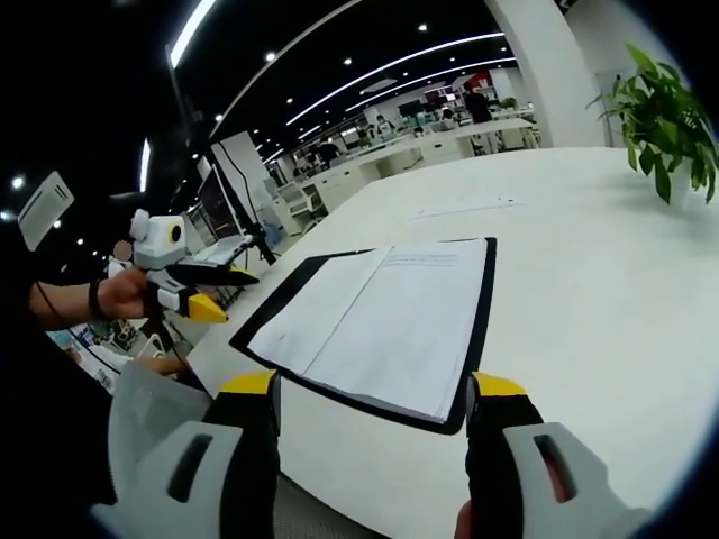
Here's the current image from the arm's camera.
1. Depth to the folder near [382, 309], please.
330 mm.
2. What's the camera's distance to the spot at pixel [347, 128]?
5252 mm.
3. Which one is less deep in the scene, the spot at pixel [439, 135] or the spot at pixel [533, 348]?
The spot at pixel [533, 348].
